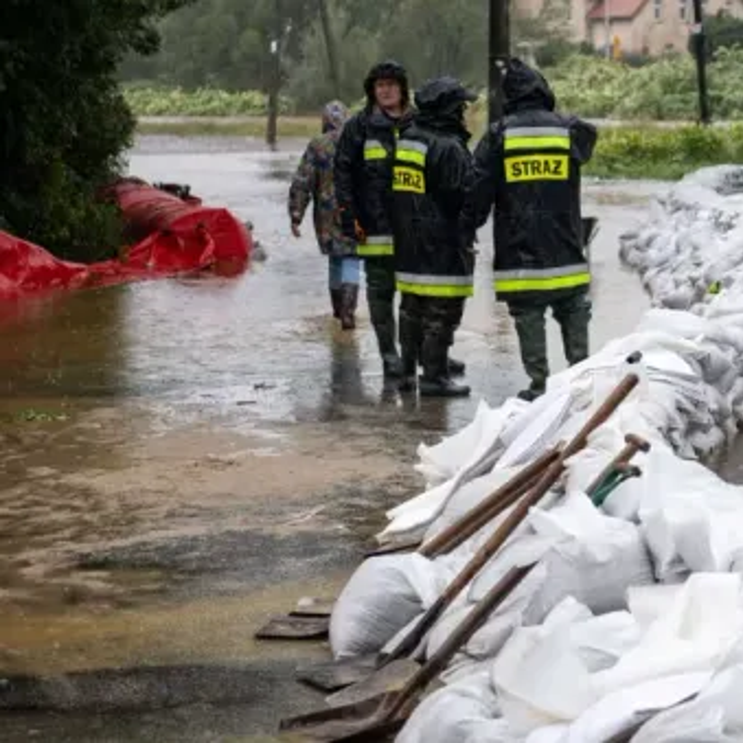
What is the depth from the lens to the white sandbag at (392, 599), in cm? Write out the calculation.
Opposite edges: (424, 556), (334, 656)
Physical span across the line of sight ~ 38.3 cm
Apparent span = sqrt((424 - 334)**2 + (656 - 556)**2) = 135 px
Focal length ~ 2290 px
Distance = focal length * physical span / apparent span = 2290 * 38.3 / 135 = 649.7 cm
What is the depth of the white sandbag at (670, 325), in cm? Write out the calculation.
Opposite edges: (640, 318), (705, 329)
Physical span across the line of sight ~ 27.5 cm
Apparent span = sqrt((705 - 640)**2 + (329 - 318)**2) = 66 px
Distance = focal length * physical span / apparent span = 2290 * 27.5 / 66 = 954.2 cm
